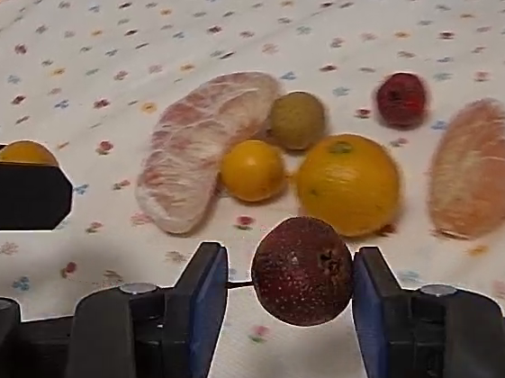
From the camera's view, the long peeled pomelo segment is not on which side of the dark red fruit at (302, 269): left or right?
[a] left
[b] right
[b]
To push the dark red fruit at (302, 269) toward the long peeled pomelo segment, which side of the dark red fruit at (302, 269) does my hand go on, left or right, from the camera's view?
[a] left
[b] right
[b]
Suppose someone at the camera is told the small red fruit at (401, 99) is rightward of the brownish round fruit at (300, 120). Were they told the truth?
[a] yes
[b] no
[a]
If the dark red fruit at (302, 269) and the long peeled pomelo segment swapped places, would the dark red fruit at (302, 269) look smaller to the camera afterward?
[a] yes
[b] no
[a]
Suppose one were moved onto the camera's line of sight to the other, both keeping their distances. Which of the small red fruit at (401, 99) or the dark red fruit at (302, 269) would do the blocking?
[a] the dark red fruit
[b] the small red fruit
[a]
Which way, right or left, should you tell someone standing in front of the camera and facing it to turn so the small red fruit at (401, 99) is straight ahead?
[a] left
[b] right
[a]
